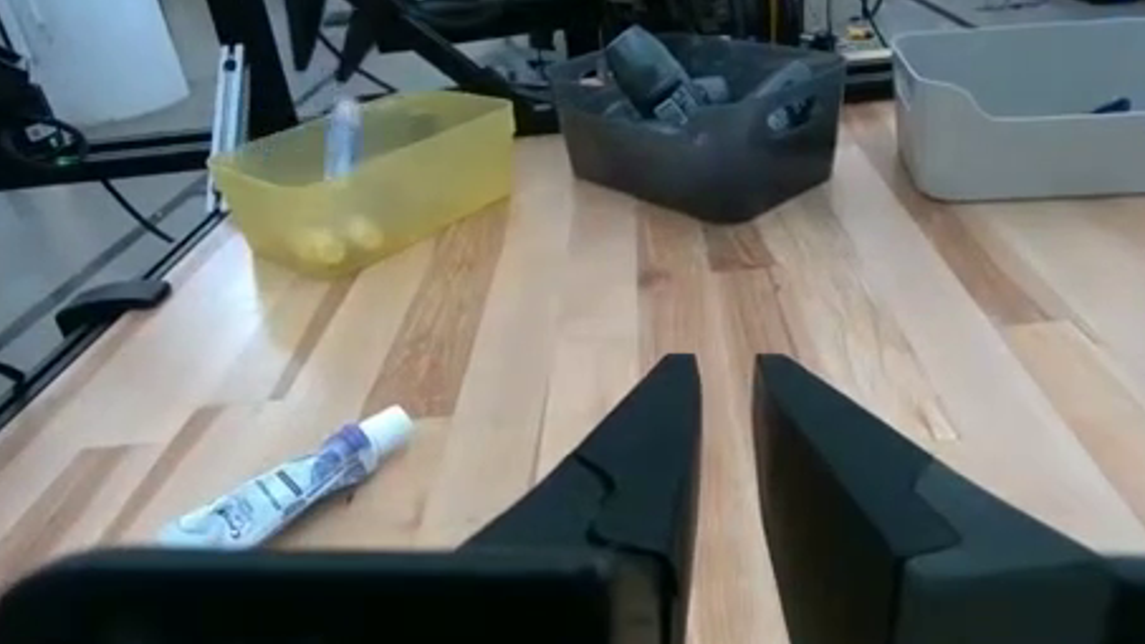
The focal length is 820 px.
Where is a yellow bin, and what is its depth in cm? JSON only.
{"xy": [324, 226], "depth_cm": 50.6}
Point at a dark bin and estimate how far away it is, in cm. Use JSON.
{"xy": [724, 167], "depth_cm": 51.4}
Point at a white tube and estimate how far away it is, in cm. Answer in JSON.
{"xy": [246, 516], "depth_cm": 31.2}
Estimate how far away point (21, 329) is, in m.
2.374
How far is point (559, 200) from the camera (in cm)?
60.3
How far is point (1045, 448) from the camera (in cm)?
32.6
